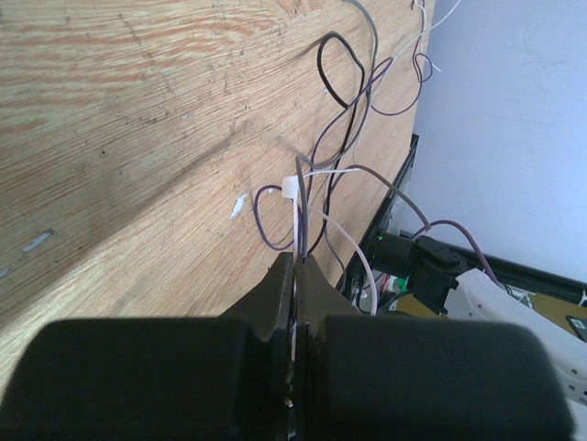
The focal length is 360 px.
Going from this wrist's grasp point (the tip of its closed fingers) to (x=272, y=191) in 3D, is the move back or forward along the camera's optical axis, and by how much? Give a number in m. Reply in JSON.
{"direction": "forward", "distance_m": 0.085}

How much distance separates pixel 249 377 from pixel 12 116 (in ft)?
0.311

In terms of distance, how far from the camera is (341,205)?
1.271 feet

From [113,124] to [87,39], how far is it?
0.025 m

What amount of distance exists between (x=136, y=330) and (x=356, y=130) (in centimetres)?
34.8

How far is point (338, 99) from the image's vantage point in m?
0.278

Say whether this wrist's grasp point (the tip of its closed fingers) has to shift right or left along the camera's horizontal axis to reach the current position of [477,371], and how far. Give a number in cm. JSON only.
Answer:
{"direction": "right", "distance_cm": 2.2}

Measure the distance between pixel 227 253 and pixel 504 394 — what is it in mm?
183

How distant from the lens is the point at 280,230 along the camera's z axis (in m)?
0.260

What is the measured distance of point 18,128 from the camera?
3.67 inches

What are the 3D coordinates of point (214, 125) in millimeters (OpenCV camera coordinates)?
(-36, -44, 163)

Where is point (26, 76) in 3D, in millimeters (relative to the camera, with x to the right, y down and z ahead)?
(-69, -37, 91)

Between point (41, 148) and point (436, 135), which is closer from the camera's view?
point (41, 148)

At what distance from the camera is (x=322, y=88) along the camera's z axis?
0.847ft

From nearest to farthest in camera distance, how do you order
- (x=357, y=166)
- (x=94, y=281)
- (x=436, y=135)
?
(x=94, y=281)
(x=357, y=166)
(x=436, y=135)

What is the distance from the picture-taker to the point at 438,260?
0.503 m

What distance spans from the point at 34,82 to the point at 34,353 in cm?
9.0

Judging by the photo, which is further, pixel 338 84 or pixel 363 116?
pixel 363 116

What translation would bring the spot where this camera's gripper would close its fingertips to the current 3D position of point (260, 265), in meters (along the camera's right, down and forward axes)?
(-0.017, 0.012, 0.096)

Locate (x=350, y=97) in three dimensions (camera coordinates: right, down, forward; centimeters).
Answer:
(5.0, -10.9, 31.7)

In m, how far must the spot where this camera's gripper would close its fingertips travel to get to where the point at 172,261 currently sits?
0.051

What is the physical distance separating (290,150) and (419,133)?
587 millimetres

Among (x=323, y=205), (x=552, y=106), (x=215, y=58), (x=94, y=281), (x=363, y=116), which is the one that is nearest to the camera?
(x=94, y=281)

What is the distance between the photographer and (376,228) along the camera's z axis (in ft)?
1.863

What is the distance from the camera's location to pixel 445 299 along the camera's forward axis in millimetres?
487

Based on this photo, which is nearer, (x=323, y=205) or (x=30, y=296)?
(x=30, y=296)

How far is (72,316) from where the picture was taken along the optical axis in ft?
0.405
